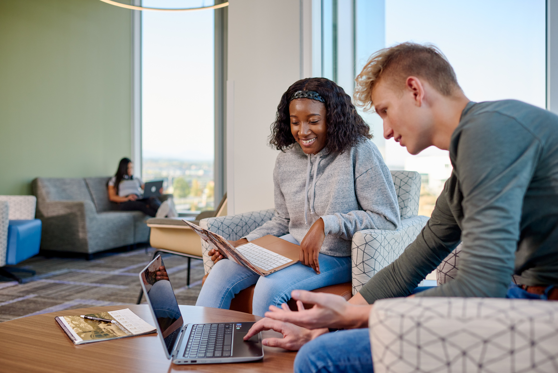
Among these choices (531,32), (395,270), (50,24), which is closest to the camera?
(395,270)

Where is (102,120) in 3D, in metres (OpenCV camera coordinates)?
(-2.46, -0.92, 5.43)

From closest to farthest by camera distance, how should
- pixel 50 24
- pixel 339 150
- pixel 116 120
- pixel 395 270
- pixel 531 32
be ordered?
pixel 395 270, pixel 339 150, pixel 531 32, pixel 50 24, pixel 116 120

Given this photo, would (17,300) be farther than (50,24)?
No

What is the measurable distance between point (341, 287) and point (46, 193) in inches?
157

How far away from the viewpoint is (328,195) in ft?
5.14

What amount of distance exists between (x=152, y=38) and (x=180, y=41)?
52 cm

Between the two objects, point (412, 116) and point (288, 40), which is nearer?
point (412, 116)

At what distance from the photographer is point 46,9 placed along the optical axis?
4.68 meters

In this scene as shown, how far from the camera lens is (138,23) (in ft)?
19.4

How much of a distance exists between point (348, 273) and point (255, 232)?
0.45 meters

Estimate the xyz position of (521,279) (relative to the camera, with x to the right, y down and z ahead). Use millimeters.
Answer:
(517, 198, 834)

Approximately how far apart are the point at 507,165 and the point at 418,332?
0.31 m

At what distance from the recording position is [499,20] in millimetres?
2168

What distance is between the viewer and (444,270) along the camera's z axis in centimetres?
124

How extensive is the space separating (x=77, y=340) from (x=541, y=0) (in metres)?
2.58

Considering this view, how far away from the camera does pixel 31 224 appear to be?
3406 millimetres

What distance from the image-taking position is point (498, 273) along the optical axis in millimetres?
623

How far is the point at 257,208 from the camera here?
2602 millimetres

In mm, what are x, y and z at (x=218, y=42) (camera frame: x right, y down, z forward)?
(-864, -2033, 5535)

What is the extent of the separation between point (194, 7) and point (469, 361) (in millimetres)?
2546

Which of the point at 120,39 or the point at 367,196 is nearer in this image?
the point at 367,196

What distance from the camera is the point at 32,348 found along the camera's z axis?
35.4 inches
